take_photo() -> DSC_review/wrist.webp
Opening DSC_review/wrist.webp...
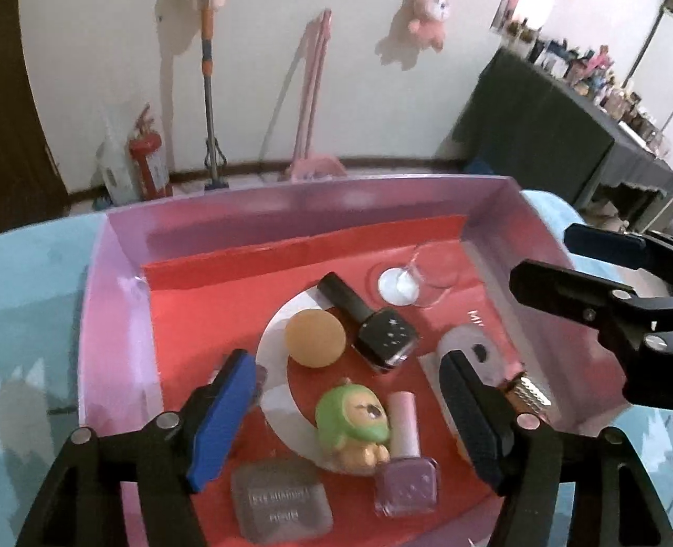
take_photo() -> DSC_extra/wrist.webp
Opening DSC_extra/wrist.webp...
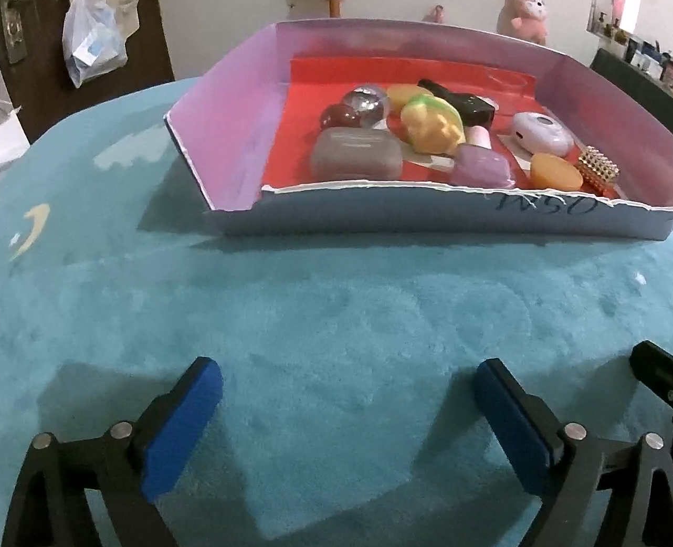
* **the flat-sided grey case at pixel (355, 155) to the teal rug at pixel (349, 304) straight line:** 7.9 centimeters
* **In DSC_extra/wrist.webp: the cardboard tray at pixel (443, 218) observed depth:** 13.5 centimeters
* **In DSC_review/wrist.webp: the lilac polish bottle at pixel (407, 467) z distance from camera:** 15.2 centimeters
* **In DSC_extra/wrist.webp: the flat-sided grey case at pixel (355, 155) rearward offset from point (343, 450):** 6.2 centimeters
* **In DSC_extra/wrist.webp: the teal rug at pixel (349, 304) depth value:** 13.2 centimeters
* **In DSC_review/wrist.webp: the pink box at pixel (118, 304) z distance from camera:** 16.0 centimeters
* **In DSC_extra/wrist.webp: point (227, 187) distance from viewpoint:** 15.5 centimeters
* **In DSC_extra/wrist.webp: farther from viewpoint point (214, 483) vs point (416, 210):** Point (416, 210)
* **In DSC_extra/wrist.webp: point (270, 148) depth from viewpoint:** 20.2 centimeters
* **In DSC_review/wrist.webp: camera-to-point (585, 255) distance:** 15.0 centimeters
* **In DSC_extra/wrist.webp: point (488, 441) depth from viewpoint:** 9.5 centimeters
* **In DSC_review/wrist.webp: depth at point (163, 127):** 99.5 centimeters
